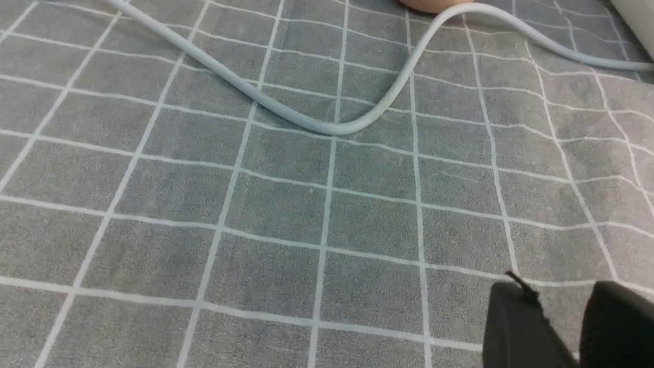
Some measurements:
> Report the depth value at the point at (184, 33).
That's 0.348 meters.
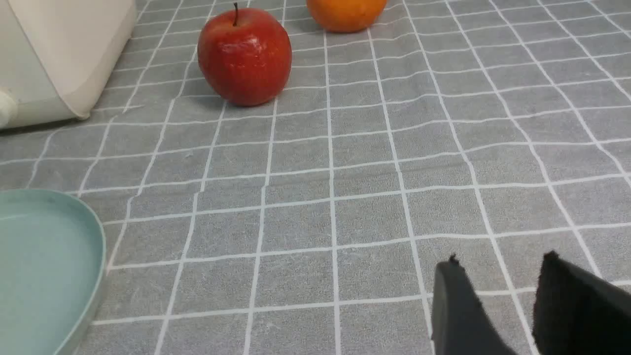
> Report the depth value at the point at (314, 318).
That's 0.243 meters.
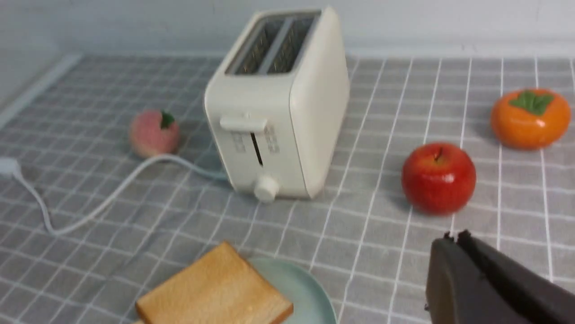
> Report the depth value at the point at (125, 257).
That's 0.544 meters.
